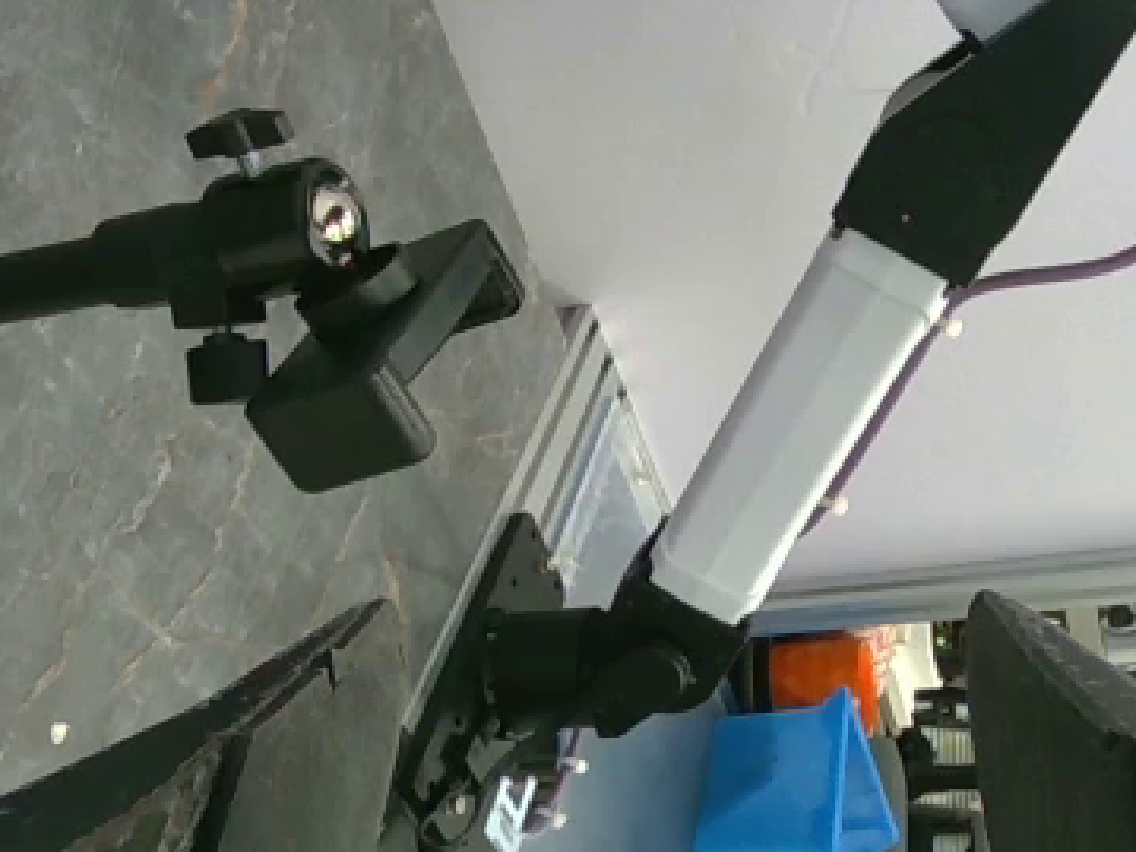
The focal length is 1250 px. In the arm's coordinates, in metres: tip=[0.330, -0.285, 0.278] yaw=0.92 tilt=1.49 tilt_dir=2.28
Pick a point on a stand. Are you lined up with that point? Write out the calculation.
Stand: pixel (14, 283)
Where the gripper would land if lowered vertically: left of the image
Gap right in the image: about 0.029 m
Gap up in the image: about 0.110 m
Image right, in the arm's axes = (cos(yaw), sin(yaw)) = (cos(0.92), sin(0.92)) = (0.606, 0.796)
Image up, in the arm's axes = (-sin(yaw), cos(yaw)) = (-0.796, 0.606)
Move = gap right * image right + gap up * image up = 0.029 * (0.606, 0.796) + 0.110 * (-0.796, 0.606) = (-0.070, 0.090) m
New position = tip + move = (0.330, -0.285) + (-0.070, 0.090) = (0.260, -0.195) m
Distance to move = sqrt((-0.070)^2 + 0.090^2) = 0.114 m
Lined up (within 0.02 m)? 0.114 >= 0.02, so no
